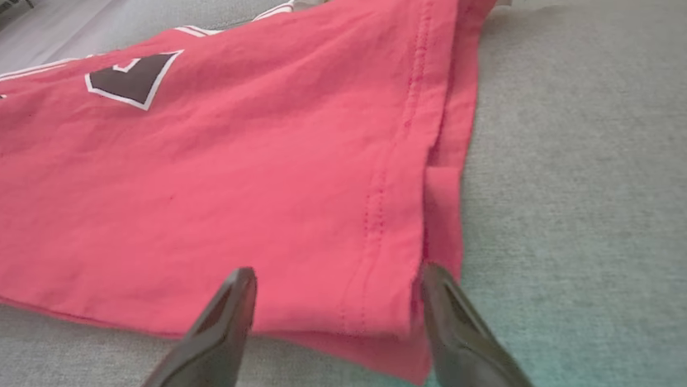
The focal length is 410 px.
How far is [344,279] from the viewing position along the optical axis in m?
0.121

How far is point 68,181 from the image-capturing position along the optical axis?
181 millimetres

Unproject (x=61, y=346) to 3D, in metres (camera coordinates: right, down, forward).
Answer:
(-0.105, 0.056, 0.140)

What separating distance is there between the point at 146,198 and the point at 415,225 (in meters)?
0.115

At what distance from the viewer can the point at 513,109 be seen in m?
0.188

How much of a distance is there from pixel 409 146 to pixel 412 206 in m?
0.035

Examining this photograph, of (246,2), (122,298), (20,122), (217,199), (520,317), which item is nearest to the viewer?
(520,317)

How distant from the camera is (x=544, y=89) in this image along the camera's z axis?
0.643 feet

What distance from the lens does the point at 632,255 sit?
126 millimetres

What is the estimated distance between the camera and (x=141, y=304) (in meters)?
0.138

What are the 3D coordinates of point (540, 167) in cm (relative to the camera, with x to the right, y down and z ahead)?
(7.5, -1.0, 15.9)

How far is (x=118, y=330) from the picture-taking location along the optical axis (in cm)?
14.1

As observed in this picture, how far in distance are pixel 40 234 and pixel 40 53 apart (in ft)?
7.039

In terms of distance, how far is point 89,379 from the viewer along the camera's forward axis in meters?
0.129

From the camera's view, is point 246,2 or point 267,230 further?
point 246,2

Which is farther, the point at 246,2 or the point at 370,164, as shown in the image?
the point at 246,2

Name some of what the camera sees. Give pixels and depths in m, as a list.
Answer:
- garment [215, 163]: 0.181 m
